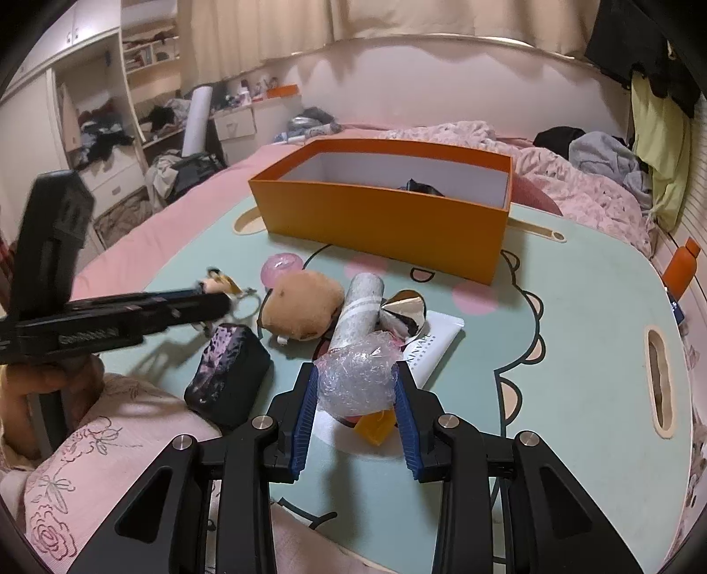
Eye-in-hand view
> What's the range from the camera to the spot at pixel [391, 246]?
0.211 metres
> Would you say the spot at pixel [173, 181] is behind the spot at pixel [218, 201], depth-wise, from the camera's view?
yep
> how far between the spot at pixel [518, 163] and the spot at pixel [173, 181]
1.761 metres
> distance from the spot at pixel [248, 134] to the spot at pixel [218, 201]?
0.731 metres
